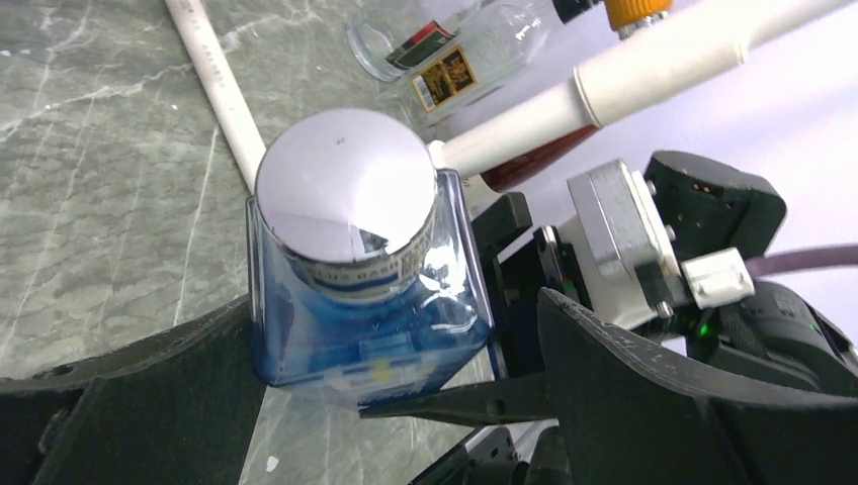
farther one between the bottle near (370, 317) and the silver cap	The bottle
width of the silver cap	3.2 cm
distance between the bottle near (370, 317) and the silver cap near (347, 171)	3.9 cm
